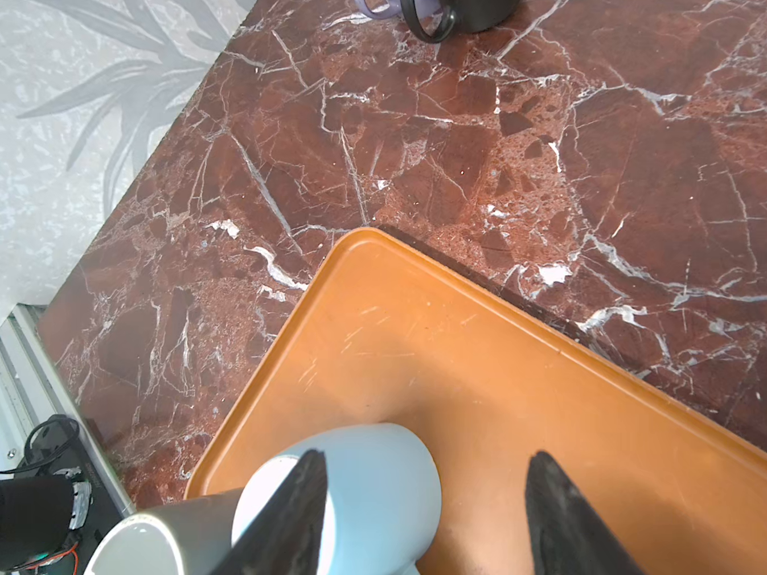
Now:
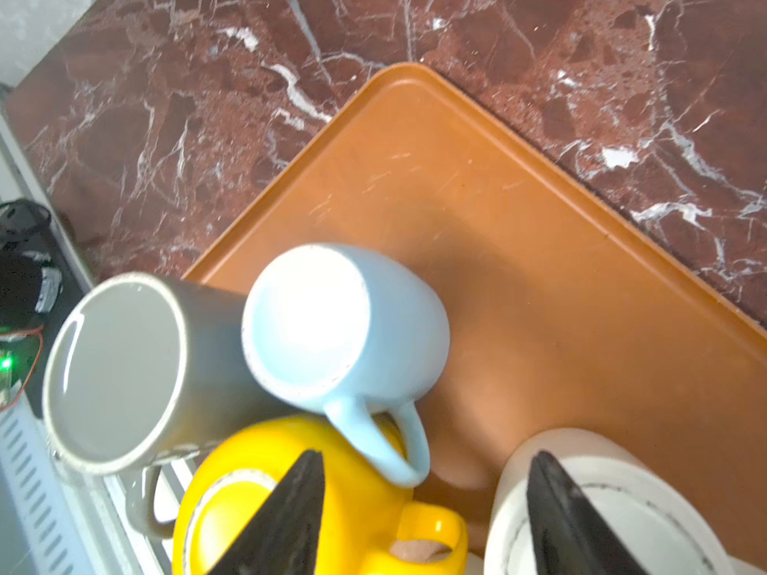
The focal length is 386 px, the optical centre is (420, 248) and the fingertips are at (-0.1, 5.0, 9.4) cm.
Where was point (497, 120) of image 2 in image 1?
[442, 264]
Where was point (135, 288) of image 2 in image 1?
[139, 529]
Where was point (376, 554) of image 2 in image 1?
out of view
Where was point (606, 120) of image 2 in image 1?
[537, 242]
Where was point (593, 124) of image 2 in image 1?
[526, 247]
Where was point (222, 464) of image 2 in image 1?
out of view
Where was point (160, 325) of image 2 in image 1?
[162, 562]
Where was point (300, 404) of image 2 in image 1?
out of view
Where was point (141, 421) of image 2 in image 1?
out of view
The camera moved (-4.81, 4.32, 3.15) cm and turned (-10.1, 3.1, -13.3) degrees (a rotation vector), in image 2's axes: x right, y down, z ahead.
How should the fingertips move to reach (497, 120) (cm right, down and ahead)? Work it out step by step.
In image 1: (442, 264)
Lens distortion: small, but non-square pixels can throw off triangulation
Estimated depth ≈ 26.0 cm
Right of the camera ≈ 5.2 cm
Down from the camera ≈ -8.1 cm
From the fingertips = (right, down, depth) − fingertips = (5.2, -8.1, 26.0) − (-0.1, 5.0, 9.4) = (5.3, -13.1, 16.6) cm
Is that point where the fingertips would close? no
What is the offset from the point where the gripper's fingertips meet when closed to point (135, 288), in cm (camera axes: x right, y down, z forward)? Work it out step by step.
In image 1: (139, 529)
Lens distortion: small, but non-square pixels can throw off triangulation
Estimated depth ≈ 16.8 cm
Right of the camera = (x − centre x) × depth / focal length = (135 − 420) × 16.8 / 386 = -12.4 cm
Down from the camera = (y − centre y) × depth / focal length = (288 − 248) × 16.8 / 386 = 1.7 cm
From the fingertips = (right, down, depth) − fingertips = (-12.4, 1.7, 16.8) − (-0.1, 5.0, 9.4) = (-12.3, -3.3, 7.4) cm
Is that point where the fingertips would close? no
